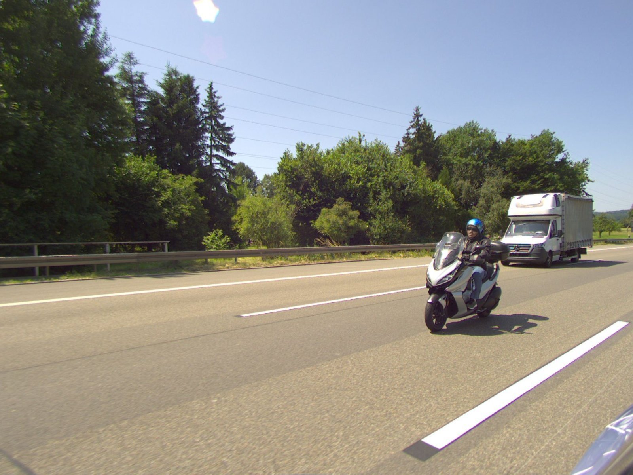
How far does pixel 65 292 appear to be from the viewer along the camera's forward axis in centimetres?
983

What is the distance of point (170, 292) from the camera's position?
31.8ft

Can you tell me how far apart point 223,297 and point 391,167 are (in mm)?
26220

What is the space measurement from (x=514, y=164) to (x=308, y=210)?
38.3 m

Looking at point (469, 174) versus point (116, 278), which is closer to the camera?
point (116, 278)

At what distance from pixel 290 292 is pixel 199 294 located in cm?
220

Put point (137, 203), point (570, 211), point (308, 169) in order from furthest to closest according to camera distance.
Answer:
point (308, 169)
point (137, 203)
point (570, 211)

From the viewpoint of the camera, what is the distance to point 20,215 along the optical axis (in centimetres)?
1396

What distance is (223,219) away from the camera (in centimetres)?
3128

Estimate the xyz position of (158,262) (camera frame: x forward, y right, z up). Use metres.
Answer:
(13.81, -5.61, -0.85)

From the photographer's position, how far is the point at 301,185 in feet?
94.3

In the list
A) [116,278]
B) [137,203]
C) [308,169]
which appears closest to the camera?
[116,278]

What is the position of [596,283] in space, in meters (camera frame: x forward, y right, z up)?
(11.65, 8.12, -1.28)

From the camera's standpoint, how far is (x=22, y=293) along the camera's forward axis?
380 inches

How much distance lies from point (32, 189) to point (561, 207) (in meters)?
22.0

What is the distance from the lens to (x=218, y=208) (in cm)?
3180

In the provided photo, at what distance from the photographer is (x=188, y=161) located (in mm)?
31378

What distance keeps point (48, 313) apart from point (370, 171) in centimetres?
2619

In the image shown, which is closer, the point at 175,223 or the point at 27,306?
the point at 27,306

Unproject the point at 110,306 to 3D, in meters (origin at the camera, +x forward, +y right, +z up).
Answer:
(7.93, -4.21, -1.35)

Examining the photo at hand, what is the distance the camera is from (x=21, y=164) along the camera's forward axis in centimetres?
1368

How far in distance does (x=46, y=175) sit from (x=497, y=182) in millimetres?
51332

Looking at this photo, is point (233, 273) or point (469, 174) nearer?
point (233, 273)
